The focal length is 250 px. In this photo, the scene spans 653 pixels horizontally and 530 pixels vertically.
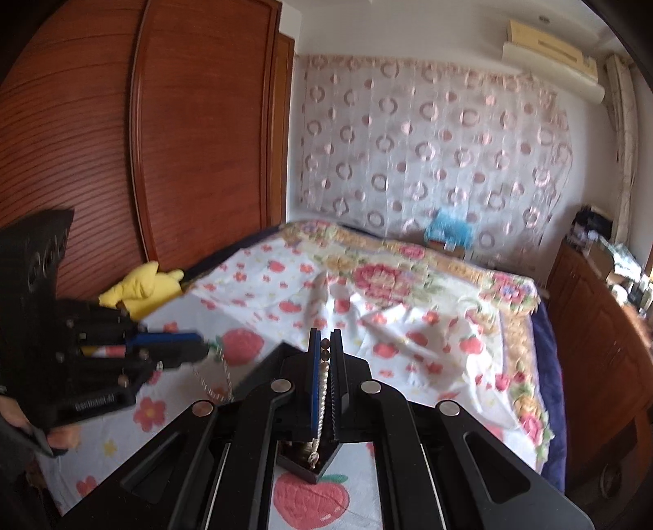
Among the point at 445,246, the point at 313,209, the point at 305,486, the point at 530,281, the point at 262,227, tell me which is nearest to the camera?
the point at 305,486

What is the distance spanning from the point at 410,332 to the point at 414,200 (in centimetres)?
136.7

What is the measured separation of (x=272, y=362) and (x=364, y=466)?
17.1 centimetres

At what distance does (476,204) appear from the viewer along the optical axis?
1618mm

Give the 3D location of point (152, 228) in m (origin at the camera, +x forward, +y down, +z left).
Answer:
(0.766, -0.173, 0.647)

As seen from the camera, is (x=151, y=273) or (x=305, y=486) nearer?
(x=305, y=486)

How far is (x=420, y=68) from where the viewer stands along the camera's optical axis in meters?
1.300

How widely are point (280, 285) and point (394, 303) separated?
0.442 m

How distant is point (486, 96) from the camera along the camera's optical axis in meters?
1.174

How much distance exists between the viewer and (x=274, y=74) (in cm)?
98.0

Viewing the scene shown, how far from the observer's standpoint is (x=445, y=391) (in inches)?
20.01

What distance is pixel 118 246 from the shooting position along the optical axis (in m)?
0.676

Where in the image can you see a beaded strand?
[322, 383]

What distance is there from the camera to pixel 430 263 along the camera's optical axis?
1.201 metres

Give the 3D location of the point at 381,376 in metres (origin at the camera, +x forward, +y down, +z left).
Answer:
(0.624, 0.273, -0.151)

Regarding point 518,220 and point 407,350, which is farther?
point 518,220

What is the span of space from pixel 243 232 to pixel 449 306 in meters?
1.044

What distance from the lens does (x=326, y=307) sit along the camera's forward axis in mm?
847
